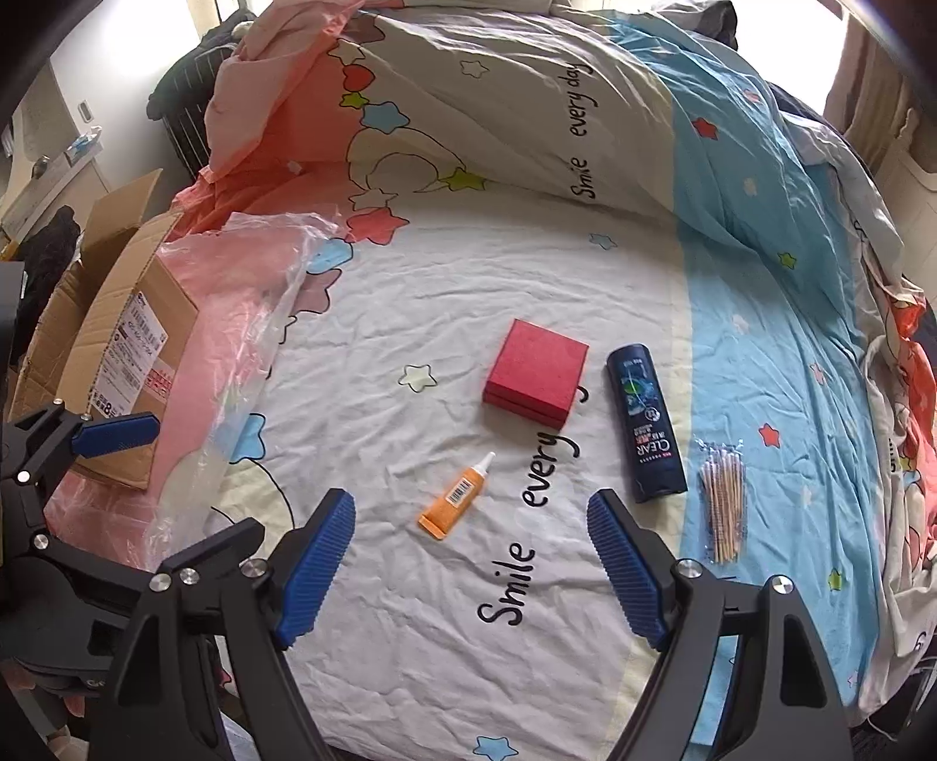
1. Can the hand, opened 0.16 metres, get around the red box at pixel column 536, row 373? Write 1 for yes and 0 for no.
1
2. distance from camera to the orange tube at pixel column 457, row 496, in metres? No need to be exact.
0.26 metres.
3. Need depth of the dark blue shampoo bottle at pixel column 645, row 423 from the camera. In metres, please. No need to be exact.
0.26 metres.
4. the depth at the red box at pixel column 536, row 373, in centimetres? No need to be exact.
27 centimetres.
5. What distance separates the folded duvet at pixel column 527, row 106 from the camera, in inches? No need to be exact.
13 inches.
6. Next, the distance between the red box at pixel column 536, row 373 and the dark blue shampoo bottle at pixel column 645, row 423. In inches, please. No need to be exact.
4 inches.
